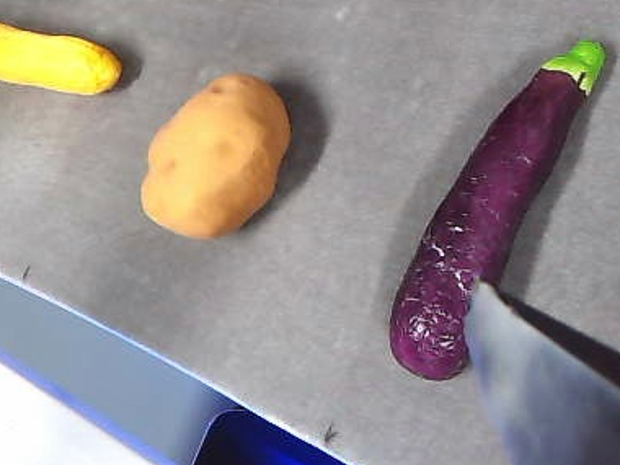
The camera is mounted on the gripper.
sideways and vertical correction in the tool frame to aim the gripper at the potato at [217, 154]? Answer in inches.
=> Right 0.1 inches and down 2.2 inches
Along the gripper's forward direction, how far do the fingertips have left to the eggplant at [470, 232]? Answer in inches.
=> Around 6.3 inches
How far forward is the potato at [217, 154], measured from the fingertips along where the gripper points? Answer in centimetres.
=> Around 22.1 centimetres
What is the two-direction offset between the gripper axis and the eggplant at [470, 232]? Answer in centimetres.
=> Right 10.7 centimetres and down 6.8 centimetres
